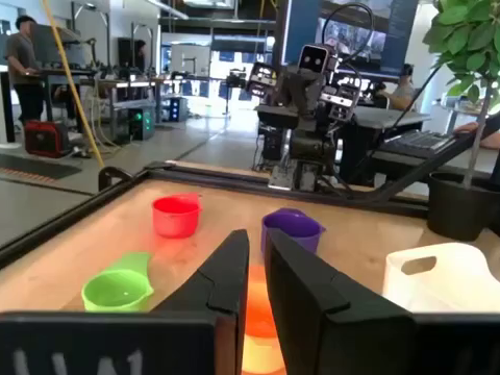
- Is it correct to say that the green cup at <116, 292> sits farther from the camera than the red cup at <176, 208>? Return JSON.
- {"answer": "no"}
- Would the green cup at <116, 292> be on the left or right hand side of a person facing the camera head-on? Return JSON.
- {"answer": "right"}
- With x increasing rightward, is the step dx from the green cup at <116, 292> to the image centre positive? Return JSON.
- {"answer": "yes"}
